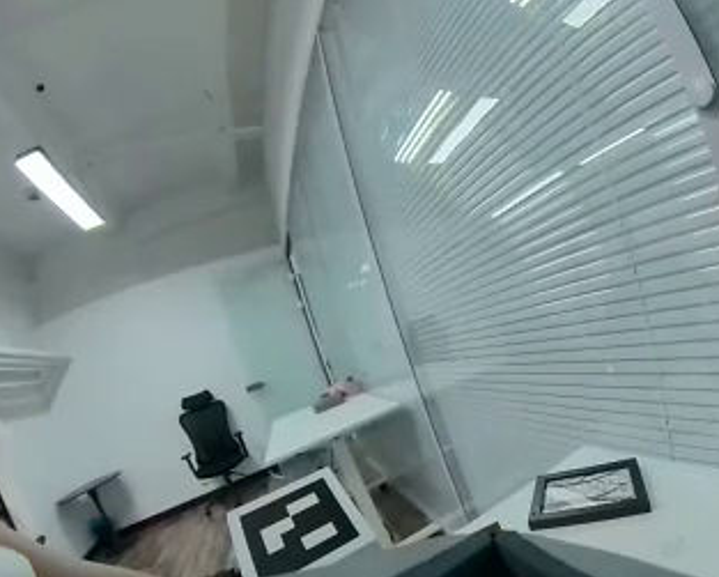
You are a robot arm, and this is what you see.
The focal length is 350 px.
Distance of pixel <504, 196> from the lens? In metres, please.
0.601
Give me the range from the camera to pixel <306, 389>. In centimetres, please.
421.1
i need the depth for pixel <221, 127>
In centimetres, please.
362.4
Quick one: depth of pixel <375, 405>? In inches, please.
71.3
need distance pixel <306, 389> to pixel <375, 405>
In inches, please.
101.2
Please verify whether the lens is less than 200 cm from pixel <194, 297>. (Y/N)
N
